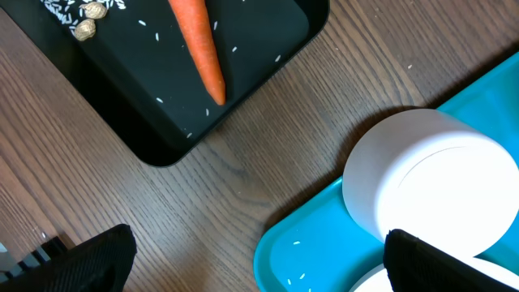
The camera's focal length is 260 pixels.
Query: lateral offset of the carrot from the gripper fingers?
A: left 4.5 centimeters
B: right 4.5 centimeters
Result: A: left 4.5 centimeters
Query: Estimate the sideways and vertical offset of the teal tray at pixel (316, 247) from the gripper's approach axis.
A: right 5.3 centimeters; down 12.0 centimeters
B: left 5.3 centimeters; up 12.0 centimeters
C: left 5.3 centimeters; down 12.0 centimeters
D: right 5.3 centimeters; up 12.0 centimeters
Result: A: right 5.3 centimeters; down 12.0 centimeters
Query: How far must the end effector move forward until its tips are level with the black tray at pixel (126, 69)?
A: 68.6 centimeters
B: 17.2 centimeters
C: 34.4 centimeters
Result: B: 17.2 centimeters
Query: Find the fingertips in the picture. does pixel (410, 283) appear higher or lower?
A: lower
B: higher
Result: A: lower
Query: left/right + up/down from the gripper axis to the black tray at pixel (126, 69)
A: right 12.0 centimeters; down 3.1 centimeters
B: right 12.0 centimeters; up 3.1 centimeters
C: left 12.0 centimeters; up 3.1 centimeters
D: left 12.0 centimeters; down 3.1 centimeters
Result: C: left 12.0 centimeters; up 3.1 centimeters
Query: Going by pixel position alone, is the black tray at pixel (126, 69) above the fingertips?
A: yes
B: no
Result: A: yes
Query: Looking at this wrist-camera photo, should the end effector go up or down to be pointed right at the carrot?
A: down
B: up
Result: B: up
